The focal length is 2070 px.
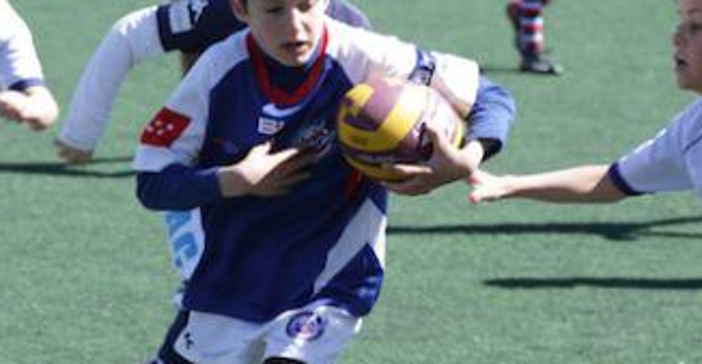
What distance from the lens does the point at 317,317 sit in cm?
518

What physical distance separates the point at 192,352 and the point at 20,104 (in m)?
1.05

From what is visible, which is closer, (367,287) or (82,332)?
(367,287)

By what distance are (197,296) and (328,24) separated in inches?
30.3

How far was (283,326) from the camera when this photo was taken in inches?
203

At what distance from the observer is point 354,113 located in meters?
4.92

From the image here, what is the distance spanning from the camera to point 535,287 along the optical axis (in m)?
8.35

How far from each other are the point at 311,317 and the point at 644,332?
2.85m

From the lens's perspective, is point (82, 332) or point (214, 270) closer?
point (214, 270)

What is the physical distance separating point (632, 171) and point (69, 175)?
5.41 metres

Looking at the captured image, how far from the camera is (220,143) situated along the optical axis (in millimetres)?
5175

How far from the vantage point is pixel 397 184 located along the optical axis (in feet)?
16.3

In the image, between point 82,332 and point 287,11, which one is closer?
point 287,11

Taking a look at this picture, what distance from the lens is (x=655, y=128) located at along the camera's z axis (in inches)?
445

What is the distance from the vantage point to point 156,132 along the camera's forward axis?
5119 millimetres

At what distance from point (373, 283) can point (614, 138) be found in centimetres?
590

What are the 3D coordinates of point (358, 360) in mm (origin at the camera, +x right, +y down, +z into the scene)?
(26, 633, 7341)

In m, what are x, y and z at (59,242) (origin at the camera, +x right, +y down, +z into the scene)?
(-1.27, 0.26, 8.95)

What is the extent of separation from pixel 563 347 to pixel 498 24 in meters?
7.28

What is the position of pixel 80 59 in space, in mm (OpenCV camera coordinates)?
(-1703, -773, 12983)

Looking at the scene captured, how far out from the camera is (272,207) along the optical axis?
17.1 ft
